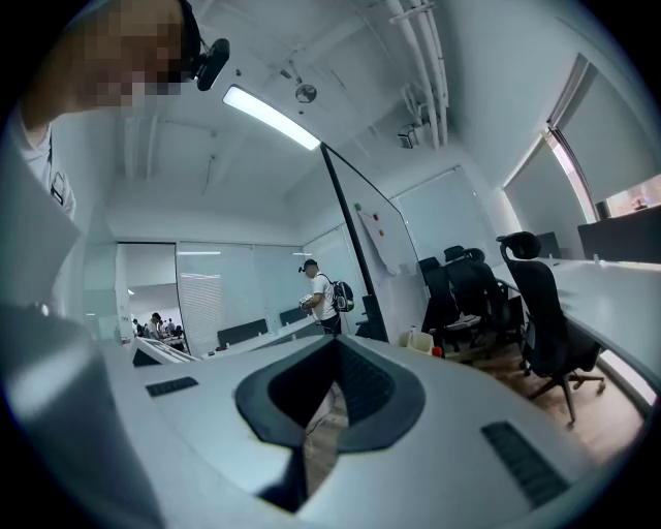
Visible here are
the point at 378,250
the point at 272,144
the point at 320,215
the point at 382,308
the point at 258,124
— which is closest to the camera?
the point at 382,308

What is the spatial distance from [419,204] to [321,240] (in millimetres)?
2052

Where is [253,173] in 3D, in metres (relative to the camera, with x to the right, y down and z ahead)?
(-1.577, -1.748, 2.658)

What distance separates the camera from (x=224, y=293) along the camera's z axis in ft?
6.994

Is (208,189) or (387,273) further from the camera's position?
(208,189)

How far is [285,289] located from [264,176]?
2384 mm

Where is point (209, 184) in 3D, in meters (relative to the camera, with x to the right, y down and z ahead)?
(-2.303, -1.427, 2.276)

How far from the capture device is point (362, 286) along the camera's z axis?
281.4 cm

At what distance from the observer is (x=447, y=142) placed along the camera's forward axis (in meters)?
1.799

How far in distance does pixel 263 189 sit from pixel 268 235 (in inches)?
46.05

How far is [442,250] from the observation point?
2059mm

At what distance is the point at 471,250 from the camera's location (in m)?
1.158

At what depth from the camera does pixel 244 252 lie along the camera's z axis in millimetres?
2624

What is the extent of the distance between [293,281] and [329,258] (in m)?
0.910

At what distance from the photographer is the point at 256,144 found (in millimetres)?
2074

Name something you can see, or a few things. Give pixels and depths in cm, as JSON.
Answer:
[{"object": "whiteboard", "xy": [374, 236], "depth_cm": 52.4}]

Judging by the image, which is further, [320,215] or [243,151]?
[320,215]

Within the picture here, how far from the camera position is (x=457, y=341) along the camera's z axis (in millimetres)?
1613
